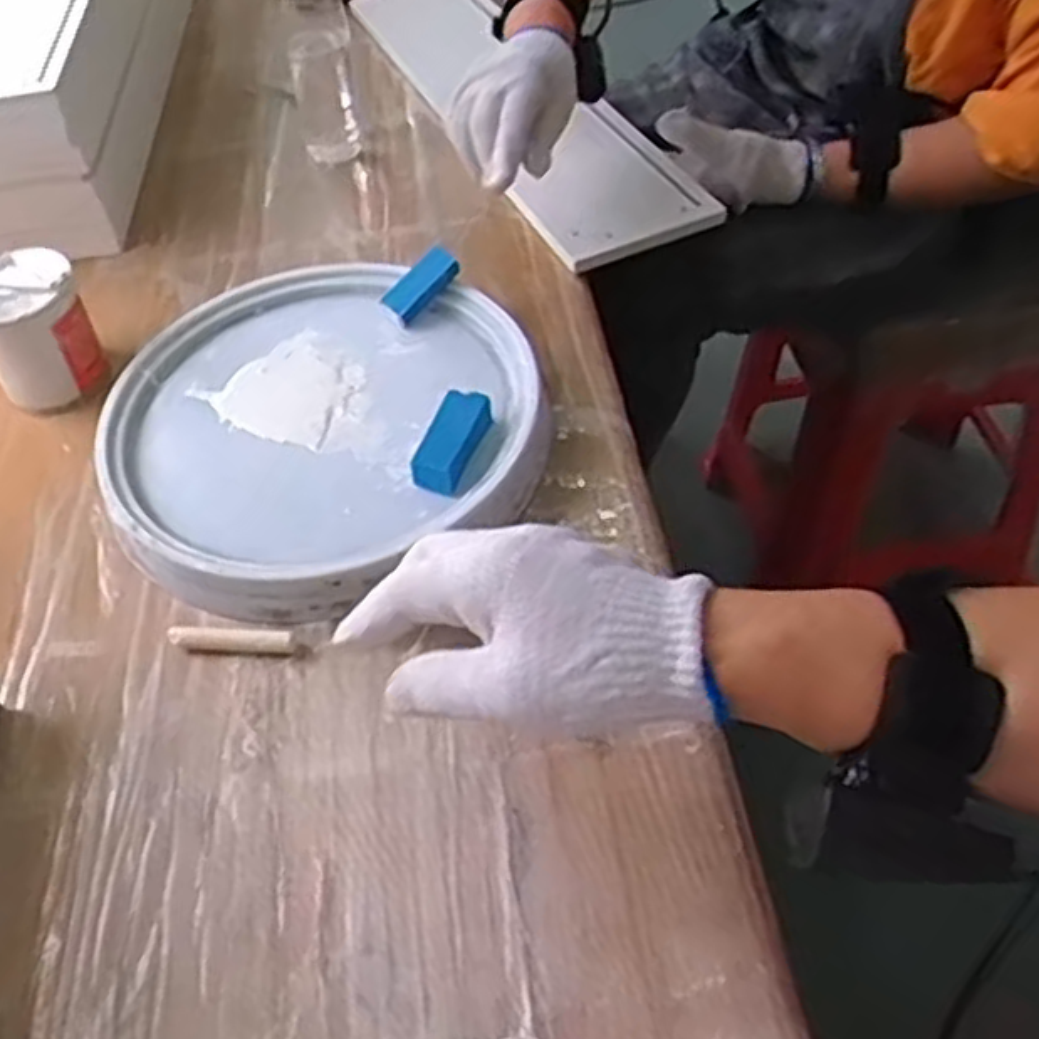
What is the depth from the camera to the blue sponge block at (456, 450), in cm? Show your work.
Edge pixels: (477, 392), (427, 491)
Physical span across the view ≈ 6.9 cm
Apparent span = √((477 - 427)² + (491 - 392)²) = 111 px
Focal length ≈ 1040 px
Distance = focal length · physical span / apparent span = 1040 · 6.9 / 111 = 64.6 cm
